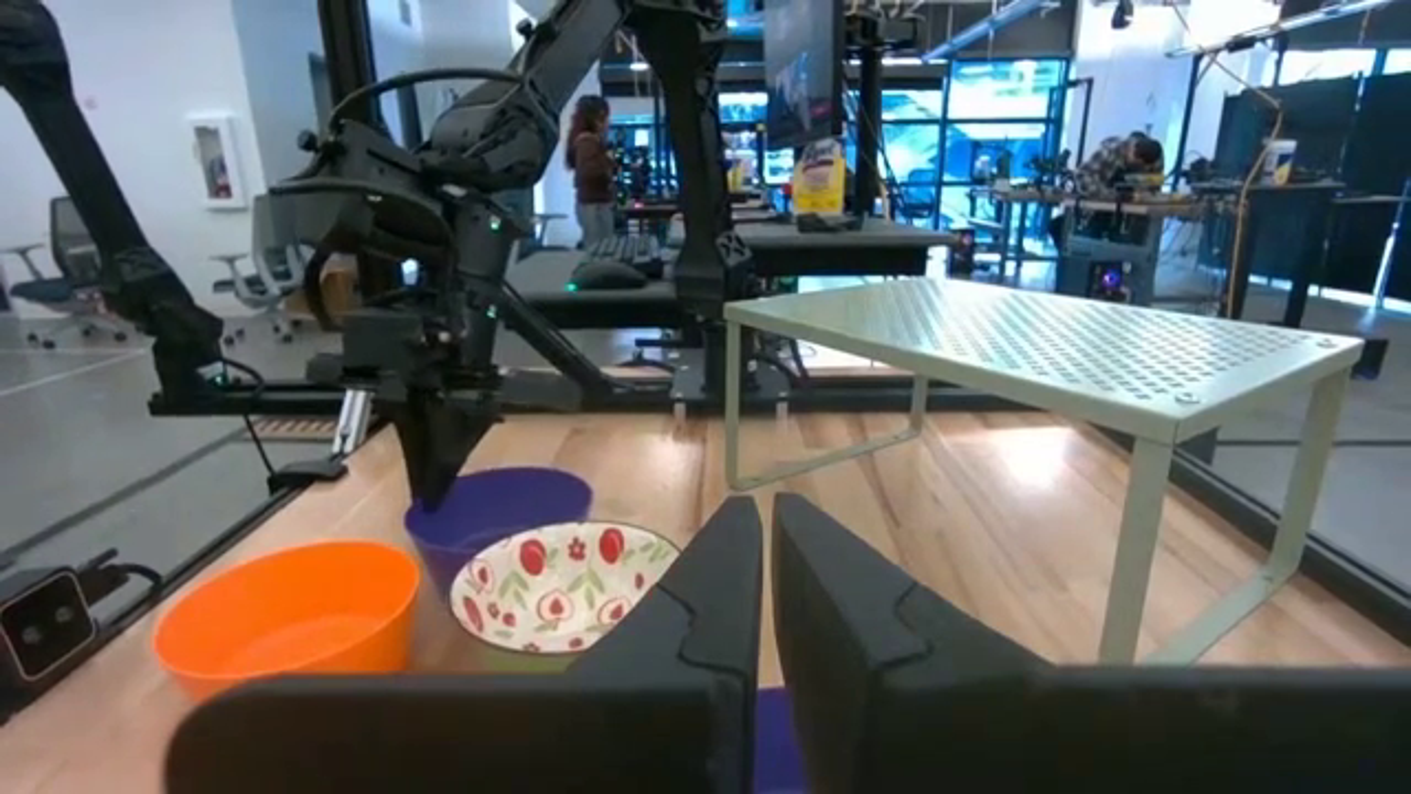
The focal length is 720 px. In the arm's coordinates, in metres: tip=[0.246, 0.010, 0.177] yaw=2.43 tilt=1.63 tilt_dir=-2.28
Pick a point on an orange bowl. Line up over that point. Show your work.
Orange bowl: at (305, 609)
Where the gripper would land: below the image
Gap right in the image ≈ -0.236 m
Gap up in the image ≈ 0.249 m
Image right, in the arm's axes = (cos(yaw), sin(yaw)) = (cos(2.43), sin(2.43)) = (-0.757, 0.653)
Image up, in the arm's axes = (-sin(yaw), cos(yaw)) = (-0.653, -0.757)
Move = gap right × image right + gap up × image up = -0.236 × (-0.757, 0.653) + 0.249 × (-0.653, -0.757) = (0.016, -0.343) m
New position = tip + move = (0.246, 0.010) + (0.016, -0.343) = (0.262, -0.333) m
Distance to move = √(0.016² + (-0.343)²) = 0.343 m
Lined up before the move (within 0.02 m)? 0.343 ≥ 0.02, so no
